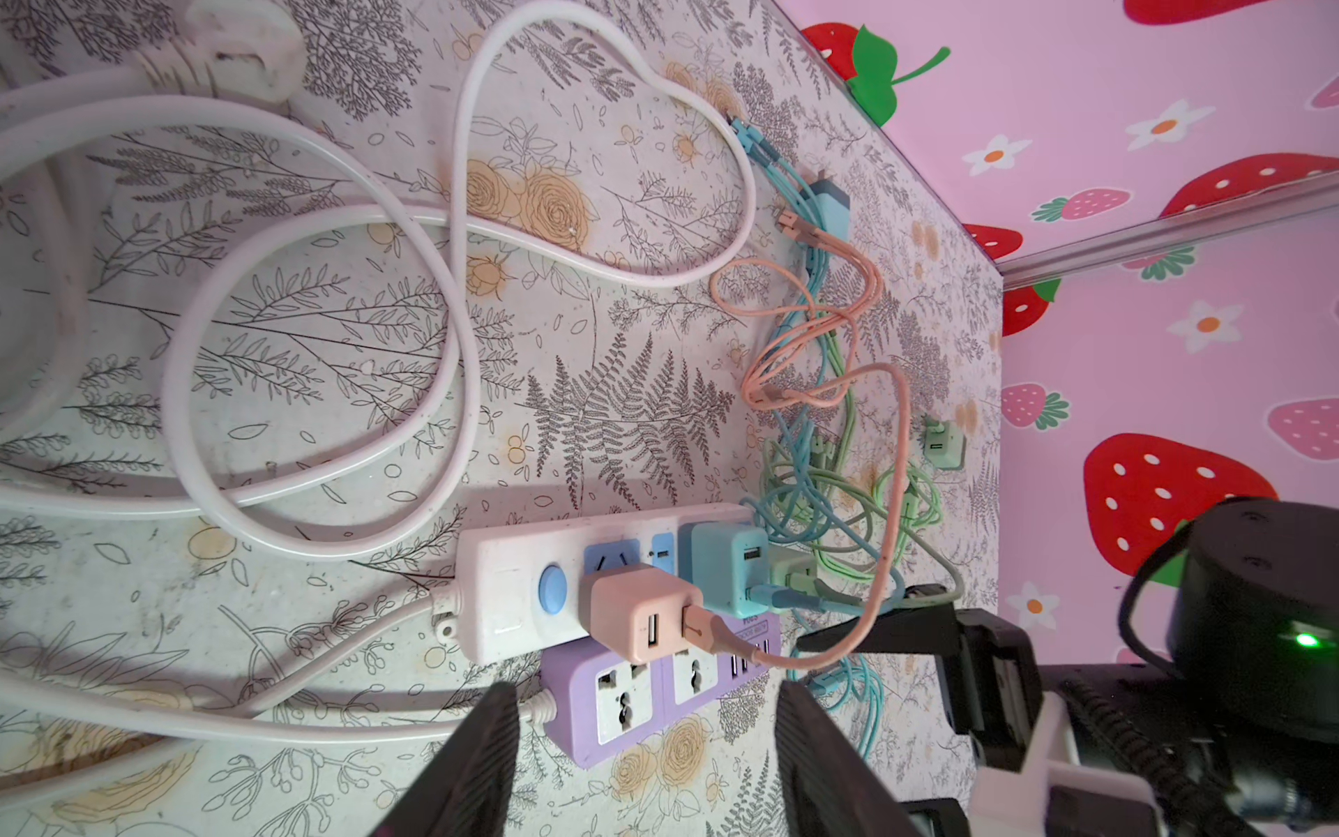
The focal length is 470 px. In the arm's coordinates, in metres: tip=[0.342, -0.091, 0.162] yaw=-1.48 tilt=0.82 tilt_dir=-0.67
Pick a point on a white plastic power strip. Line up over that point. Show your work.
White plastic power strip: at (499, 626)
Going straight down, the gripper lands at: (454, 591)
Error right in the picture ≈ 0.015 m
Error up in the picture ≈ -0.013 m
Picture right, in the arm's axes = (cos(yaw), sin(yaw)) = (cos(-1.48), sin(-1.48)) = (0.091, -0.996)
Picture up, in the arm's axes = (-sin(yaw), cos(yaw)) = (0.996, 0.091)
Move = error right * picture right + error up * picture up = 0.015 * (0.091, -0.996) + (-0.013) * (0.996, 0.091) = (-0.012, -0.016) m
Goal = tip + move = (0.342, -0.091) + (-0.012, -0.016) = (0.330, -0.107) m
Distance to move = sqrt((-0.012)^2 + (-0.016)^2) = 0.02000 m
Lined up before the move (within 0.02 m)? 0.02000 >= 0.02, so no
